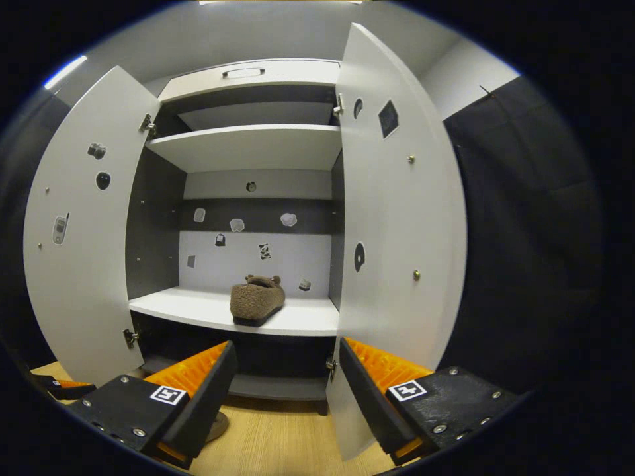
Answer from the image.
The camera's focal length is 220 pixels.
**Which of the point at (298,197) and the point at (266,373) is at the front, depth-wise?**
point at (266,373)

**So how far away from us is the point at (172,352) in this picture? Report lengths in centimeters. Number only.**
42.7

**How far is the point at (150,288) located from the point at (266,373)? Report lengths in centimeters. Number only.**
45.1

